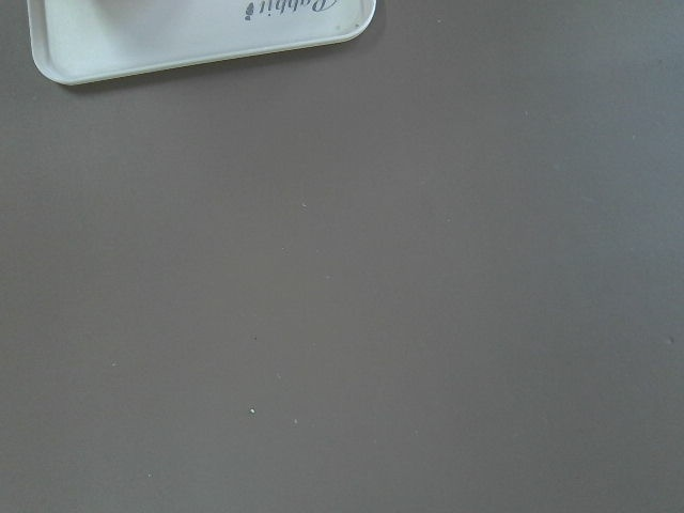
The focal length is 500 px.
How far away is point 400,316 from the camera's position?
421mm

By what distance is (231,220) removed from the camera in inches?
16.93

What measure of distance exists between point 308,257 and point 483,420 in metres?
0.200

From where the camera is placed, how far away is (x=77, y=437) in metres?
0.418

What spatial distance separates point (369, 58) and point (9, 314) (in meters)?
0.384

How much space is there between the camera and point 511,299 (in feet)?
1.379

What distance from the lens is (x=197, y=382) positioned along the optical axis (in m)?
0.420

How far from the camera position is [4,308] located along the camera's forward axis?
428 millimetres

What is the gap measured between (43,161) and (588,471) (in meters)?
0.535

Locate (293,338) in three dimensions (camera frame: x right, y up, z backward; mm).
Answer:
(-42, -67, -421)

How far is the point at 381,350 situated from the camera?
41.9 centimetres

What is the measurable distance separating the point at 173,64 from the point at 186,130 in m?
0.058

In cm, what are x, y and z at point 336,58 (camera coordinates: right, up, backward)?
(-0.6, 17.8, -43.9)

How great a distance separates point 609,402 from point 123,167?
0.460 m

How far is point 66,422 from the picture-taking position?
1.376ft

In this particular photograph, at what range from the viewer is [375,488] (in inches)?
16.16

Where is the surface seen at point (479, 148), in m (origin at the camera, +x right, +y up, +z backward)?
(0.118, 0.096, -0.430)

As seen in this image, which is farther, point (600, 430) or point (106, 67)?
point (106, 67)

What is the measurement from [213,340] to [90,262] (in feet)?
0.417
